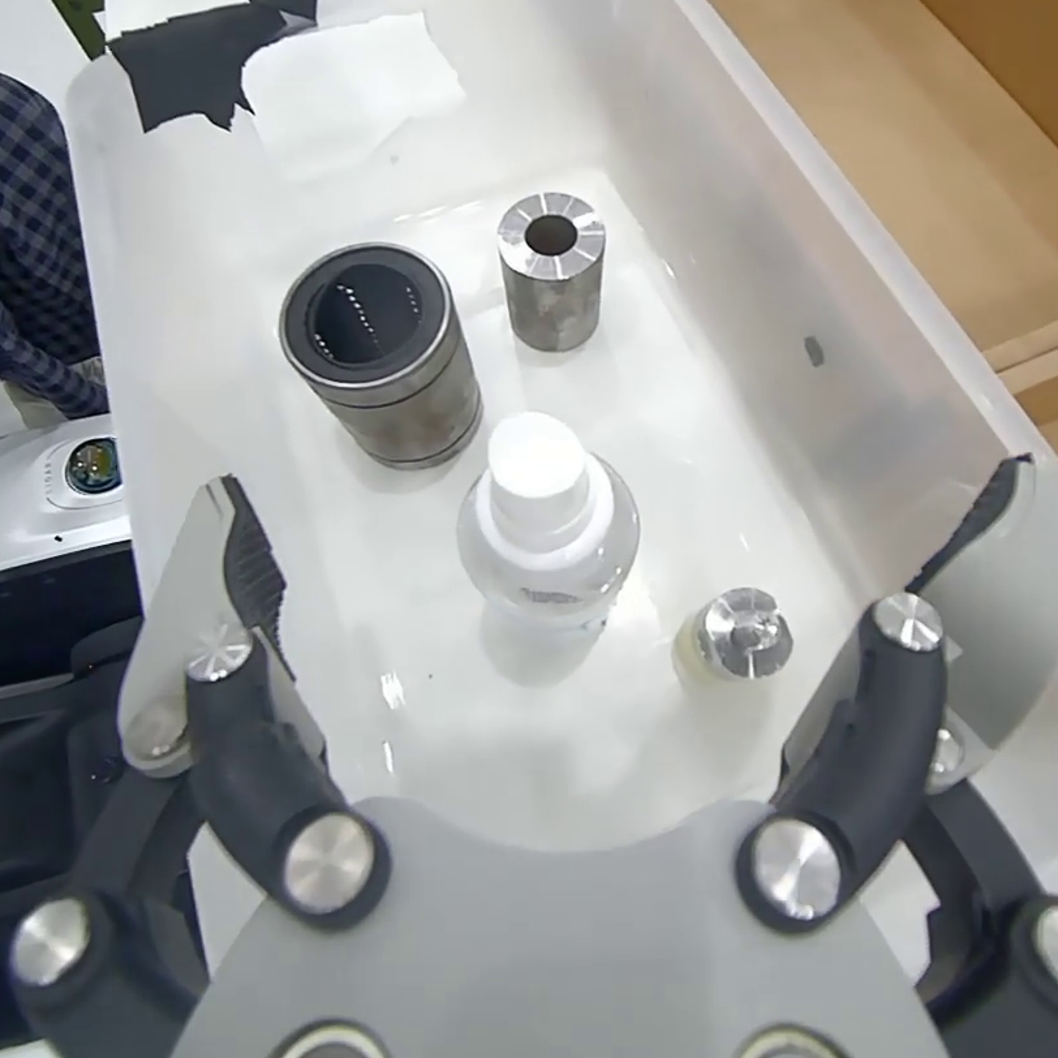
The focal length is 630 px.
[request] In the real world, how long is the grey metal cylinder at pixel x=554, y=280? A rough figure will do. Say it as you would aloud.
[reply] six centimetres
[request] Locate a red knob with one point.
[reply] not in the image
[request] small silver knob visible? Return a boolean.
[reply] true
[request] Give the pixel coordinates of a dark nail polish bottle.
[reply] not in the image
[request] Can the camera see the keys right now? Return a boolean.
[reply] false
